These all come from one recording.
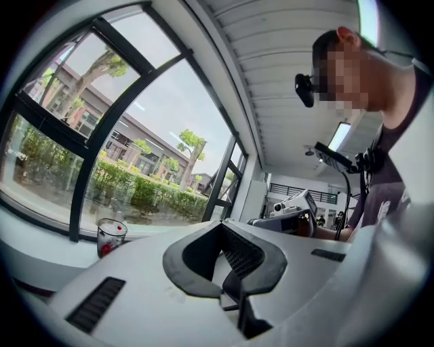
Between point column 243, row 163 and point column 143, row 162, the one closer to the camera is point column 143, row 162.
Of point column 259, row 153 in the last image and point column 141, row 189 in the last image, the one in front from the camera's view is point column 141, row 189 in the last image.
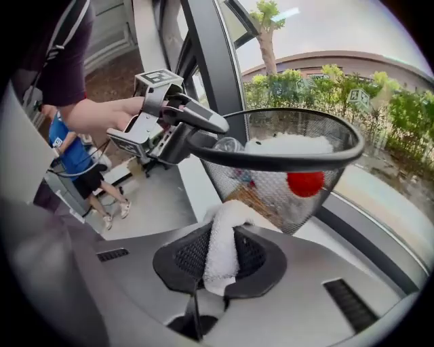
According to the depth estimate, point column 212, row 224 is 0.1 m from the camera.
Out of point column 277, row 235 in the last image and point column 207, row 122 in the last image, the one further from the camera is point column 207, row 122 in the last image.
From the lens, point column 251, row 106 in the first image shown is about 1.5 m away.
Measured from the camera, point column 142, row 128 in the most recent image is 0.1 m away.
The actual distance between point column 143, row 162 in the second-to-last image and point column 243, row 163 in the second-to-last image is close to 2.2 m.
